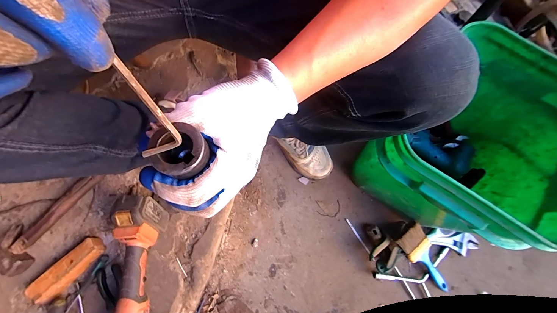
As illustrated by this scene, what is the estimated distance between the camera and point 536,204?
1.340 feet

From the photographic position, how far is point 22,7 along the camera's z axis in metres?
0.070

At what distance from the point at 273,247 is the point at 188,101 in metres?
0.532

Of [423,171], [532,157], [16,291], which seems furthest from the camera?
[16,291]

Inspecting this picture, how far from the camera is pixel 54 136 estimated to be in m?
0.270

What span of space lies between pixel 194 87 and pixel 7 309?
688 mm

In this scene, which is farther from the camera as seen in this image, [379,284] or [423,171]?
[379,284]

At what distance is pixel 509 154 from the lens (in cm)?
52.2

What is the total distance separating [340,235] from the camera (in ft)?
2.082

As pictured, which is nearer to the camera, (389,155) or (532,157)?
(389,155)

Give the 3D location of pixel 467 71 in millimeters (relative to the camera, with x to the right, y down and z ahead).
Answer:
(183, -83, 228)

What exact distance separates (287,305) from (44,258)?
604 millimetres

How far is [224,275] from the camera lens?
61.6 centimetres

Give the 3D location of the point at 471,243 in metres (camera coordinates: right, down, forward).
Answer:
(0.497, 0.223, 0.604)

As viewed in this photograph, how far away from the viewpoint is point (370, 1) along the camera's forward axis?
0.206 m

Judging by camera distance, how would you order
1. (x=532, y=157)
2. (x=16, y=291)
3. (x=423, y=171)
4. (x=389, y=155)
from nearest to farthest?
1. (x=423, y=171)
2. (x=389, y=155)
3. (x=532, y=157)
4. (x=16, y=291)

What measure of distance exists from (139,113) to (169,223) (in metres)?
0.300

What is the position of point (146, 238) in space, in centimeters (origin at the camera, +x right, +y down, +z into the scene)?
(-28.4, 17.6, 50.6)

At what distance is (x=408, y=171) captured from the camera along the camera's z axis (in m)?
0.390

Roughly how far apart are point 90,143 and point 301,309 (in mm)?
583

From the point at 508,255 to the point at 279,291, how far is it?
0.591 meters

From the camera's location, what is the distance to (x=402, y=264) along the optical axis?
609 millimetres

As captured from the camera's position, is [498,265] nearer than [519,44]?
No
